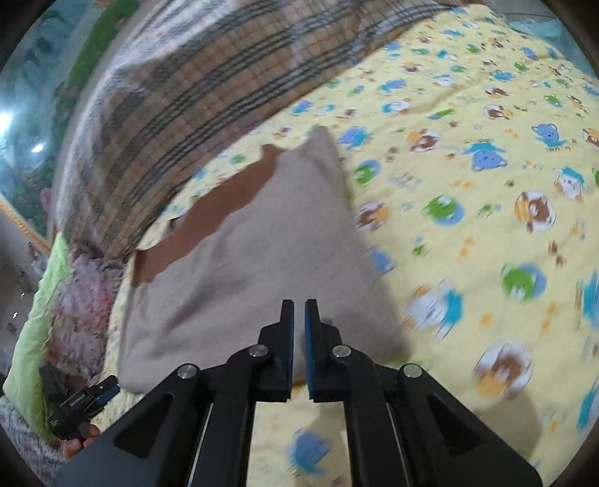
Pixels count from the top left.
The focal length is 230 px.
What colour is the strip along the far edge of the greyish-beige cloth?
The strip is brown.
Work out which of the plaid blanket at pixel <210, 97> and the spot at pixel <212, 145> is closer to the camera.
The plaid blanket at pixel <210, 97>
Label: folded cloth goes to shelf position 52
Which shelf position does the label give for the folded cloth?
Position 52
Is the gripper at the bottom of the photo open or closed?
The gripper is closed or very nearly closed, with its fingertips almost together.
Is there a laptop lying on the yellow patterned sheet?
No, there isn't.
